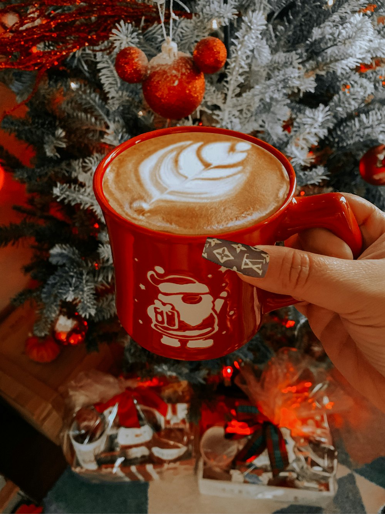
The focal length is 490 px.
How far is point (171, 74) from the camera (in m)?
0.58
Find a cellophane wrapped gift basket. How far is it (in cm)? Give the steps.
Position in the image: (273, 435)
Edges: (228, 496), (324, 369)
Size in the image = √((324 − 228)² + (496 − 369)²) = 159 px
Actual size ≈ 26.7 cm
Depth = focal length × actual size / size in the image = 490 × 26.7 / 159 = 82.3 cm
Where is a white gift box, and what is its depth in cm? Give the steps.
Position in the image: (265, 491)
Edges: (198, 483), (332, 498)
Size in the image = √((332 − 198)² + (498 − 483)²) = 135 px
Actual size ≈ 22.1 cm
Depth = focal length × actual size / size in the image = 490 × 22.1 / 135 = 80.2 cm
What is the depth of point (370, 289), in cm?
50.9
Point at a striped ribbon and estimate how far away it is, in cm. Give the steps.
Position in the image: (262, 440)
Edges: (239, 405), (281, 471)
Size in the image = √((281 − 239)² + (471 − 405)²) = 78 px
Actual size ≈ 12.9 cm
Depth = focal length × actual size / size in the image = 490 × 12.9 / 78 = 81.0 cm
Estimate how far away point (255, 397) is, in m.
0.88
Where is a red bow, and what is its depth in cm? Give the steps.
Position in the image: (130, 405)
Edges: (96, 409), (164, 401)
Size in the image = √((164 − 96)² + (409 − 401)²) = 68 px
Actual size ≈ 11.7 cm
Depth = focal length × actual size / size in the image = 490 × 11.7 / 68 = 84.3 cm
